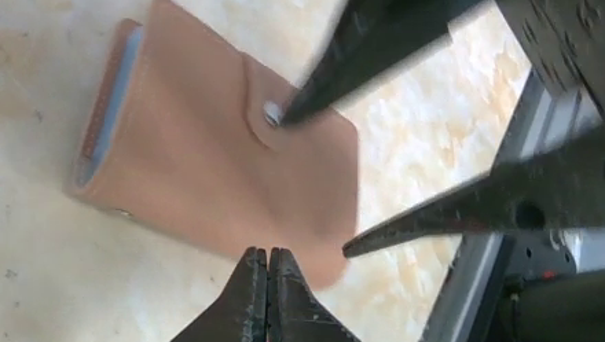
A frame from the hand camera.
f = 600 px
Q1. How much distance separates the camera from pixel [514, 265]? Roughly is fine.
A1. 0.36 metres

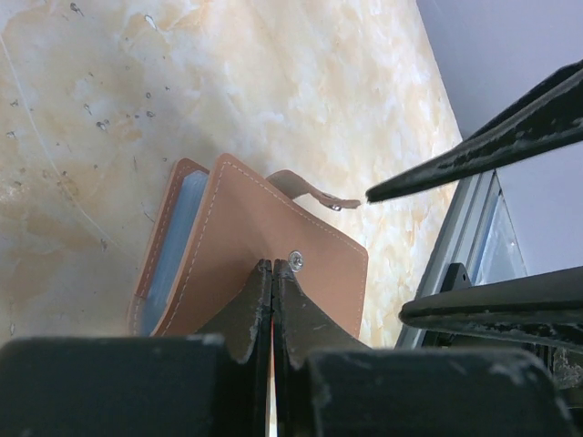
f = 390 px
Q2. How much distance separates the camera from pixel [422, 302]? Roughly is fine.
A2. 0.12 metres

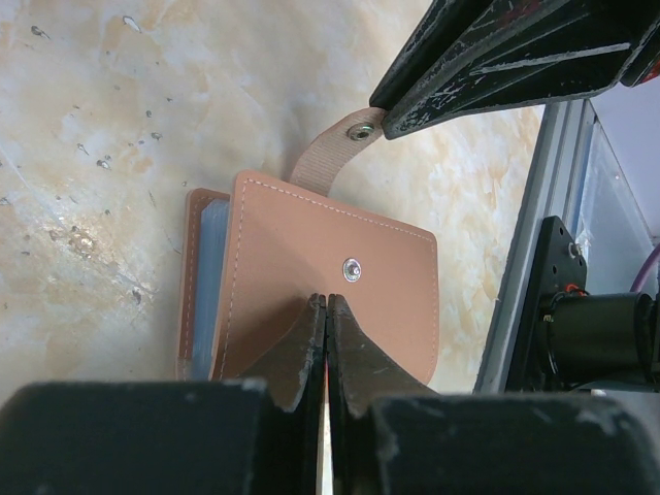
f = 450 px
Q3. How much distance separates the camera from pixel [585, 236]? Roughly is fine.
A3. 0.41 metres

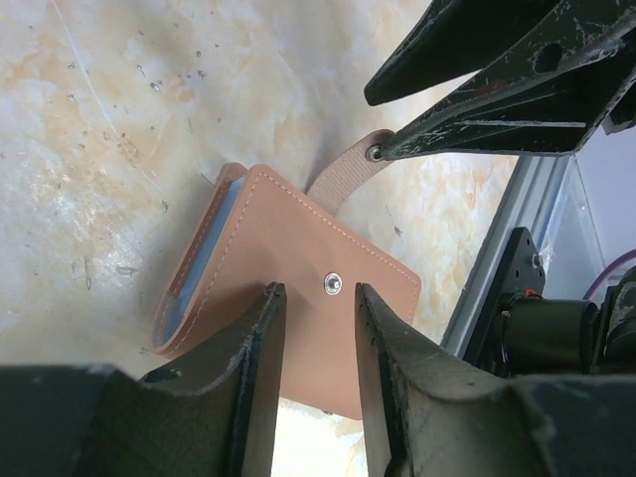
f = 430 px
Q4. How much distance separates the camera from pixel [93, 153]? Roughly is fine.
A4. 0.14 metres

